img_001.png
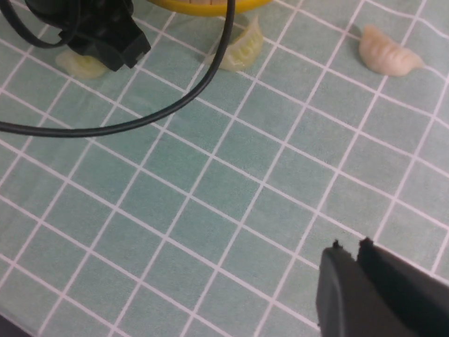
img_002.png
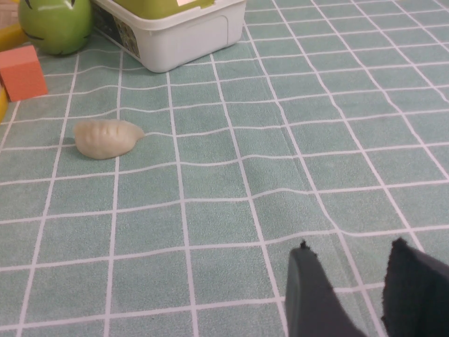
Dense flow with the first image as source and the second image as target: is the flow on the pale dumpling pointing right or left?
Left
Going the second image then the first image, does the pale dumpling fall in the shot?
No
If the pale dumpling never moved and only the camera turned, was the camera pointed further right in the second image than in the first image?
Yes
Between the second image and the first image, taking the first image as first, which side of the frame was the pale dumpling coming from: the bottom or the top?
The top
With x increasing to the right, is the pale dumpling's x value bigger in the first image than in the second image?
Yes
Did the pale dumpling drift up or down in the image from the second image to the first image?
Up
